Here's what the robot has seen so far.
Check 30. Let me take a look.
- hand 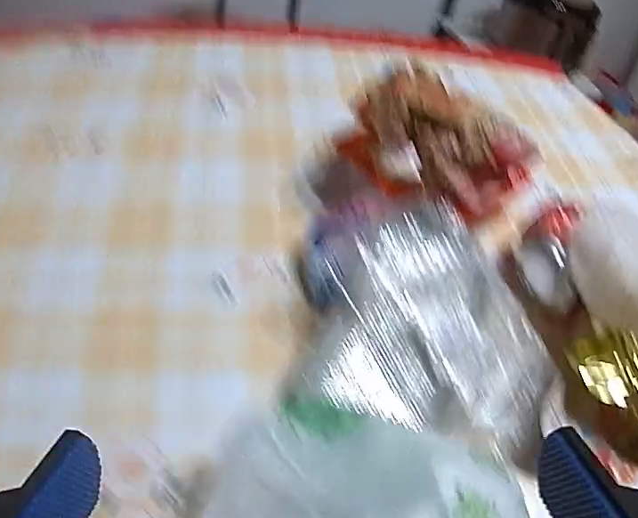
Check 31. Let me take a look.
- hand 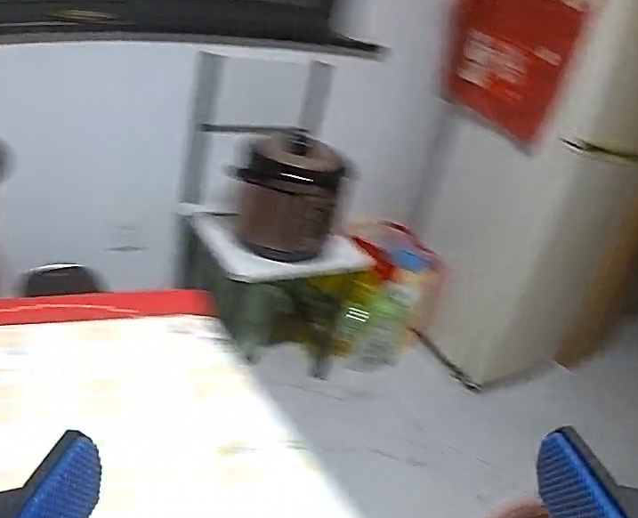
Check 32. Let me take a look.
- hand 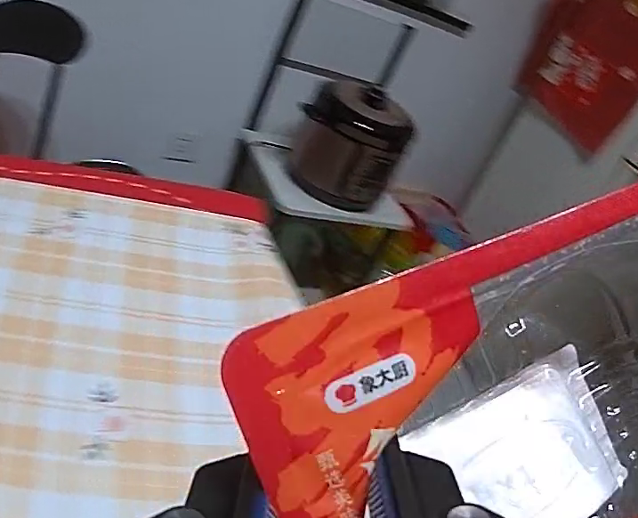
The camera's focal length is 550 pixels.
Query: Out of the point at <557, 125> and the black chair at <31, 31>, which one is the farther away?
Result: The point at <557, 125>
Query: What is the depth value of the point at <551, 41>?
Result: 153.2 cm
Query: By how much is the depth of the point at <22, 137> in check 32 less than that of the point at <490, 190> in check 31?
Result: 28.1 cm
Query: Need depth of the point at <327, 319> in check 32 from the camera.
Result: 11.2 cm
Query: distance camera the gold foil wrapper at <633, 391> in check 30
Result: 31.7 cm
